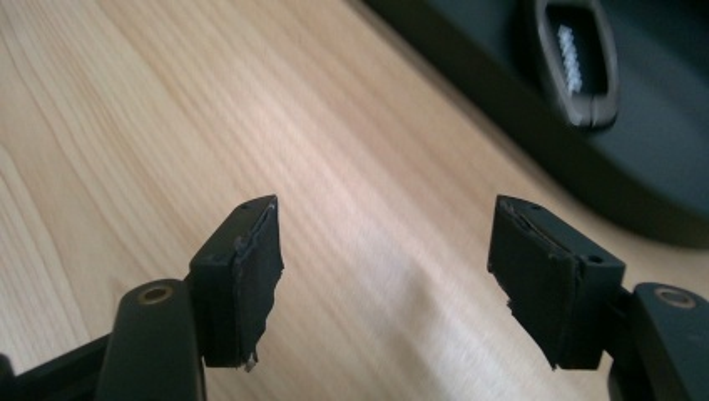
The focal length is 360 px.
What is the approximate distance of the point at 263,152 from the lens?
15.6cm

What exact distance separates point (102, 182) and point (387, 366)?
0.13 metres

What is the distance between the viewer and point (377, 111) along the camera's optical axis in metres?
0.17

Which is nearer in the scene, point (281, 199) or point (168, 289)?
point (168, 289)

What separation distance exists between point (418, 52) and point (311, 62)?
5.4 cm

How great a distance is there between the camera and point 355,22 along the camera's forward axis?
187 mm

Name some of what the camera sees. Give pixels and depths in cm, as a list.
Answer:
- fob [577,57]: 16.3 cm

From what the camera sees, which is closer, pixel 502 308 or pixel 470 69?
pixel 502 308

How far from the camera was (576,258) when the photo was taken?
0.227 ft

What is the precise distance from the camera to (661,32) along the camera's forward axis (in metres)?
0.20

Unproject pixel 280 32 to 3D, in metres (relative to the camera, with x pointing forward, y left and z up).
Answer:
(0.181, 0.037, 0.085)

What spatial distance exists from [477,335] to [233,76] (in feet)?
0.50

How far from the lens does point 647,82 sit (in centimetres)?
18.5

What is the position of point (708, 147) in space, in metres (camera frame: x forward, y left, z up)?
(0.172, -0.169, 0.026)

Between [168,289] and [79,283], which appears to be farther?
[79,283]

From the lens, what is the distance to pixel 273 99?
0.546 feet

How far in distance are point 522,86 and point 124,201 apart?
16.5cm

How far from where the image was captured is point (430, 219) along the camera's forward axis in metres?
0.15
